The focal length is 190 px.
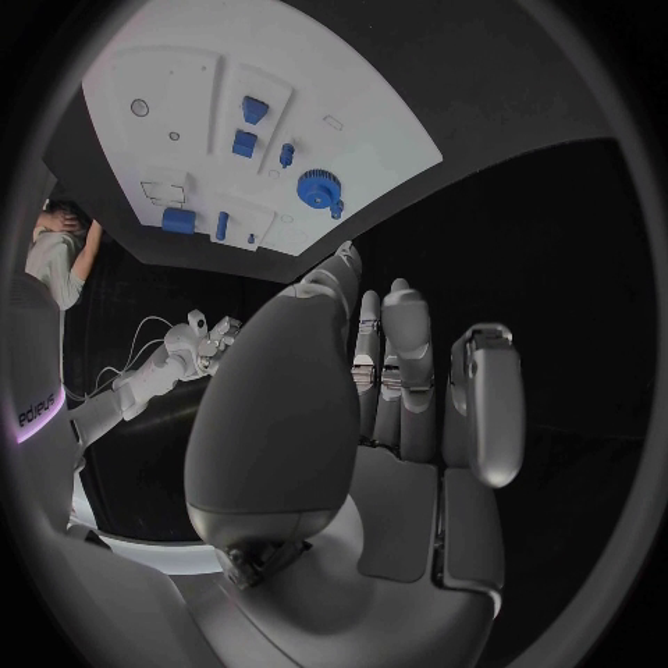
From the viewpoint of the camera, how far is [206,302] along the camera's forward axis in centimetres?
103.9

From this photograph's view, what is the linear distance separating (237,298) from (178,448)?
981 millimetres

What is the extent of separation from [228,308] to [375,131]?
1.231 metres

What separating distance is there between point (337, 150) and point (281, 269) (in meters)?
0.421

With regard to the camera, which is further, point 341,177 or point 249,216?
point 249,216

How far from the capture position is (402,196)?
23.7 cm

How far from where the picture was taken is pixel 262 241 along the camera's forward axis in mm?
372

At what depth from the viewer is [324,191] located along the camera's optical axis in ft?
0.703

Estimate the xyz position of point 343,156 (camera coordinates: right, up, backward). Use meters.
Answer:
(0.009, 0.166, -0.179)

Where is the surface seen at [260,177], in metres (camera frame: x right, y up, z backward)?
(-0.100, 0.170, -0.206)

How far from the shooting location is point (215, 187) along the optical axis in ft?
0.685

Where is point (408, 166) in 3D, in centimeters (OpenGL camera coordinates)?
(8.8, 16.3, -18.0)

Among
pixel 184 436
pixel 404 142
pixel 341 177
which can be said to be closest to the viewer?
pixel 404 142

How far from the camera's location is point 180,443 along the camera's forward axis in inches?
38.33

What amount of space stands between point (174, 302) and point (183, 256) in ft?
2.458

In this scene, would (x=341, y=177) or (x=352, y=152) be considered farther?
(x=341, y=177)

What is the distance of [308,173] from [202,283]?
1162 millimetres

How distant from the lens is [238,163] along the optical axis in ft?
0.559

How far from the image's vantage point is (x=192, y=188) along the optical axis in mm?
200

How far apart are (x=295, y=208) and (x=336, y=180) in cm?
9.0

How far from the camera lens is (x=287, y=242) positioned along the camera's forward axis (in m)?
0.384

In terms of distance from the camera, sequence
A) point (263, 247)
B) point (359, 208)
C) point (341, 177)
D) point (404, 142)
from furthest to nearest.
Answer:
point (263, 247)
point (359, 208)
point (341, 177)
point (404, 142)
